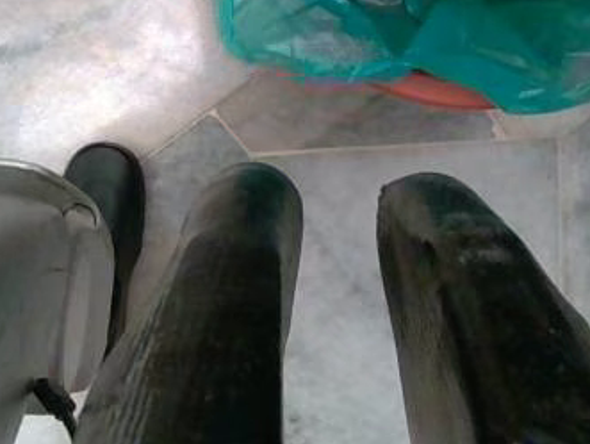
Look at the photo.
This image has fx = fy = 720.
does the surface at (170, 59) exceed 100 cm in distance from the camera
no
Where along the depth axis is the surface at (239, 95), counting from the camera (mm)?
approximately 610 mm
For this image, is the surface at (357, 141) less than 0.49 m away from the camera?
no
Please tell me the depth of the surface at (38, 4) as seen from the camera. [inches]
approximately 22.7 in
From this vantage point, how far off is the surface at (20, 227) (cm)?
approximately 23.5 cm
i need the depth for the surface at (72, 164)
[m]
approximately 0.604 m
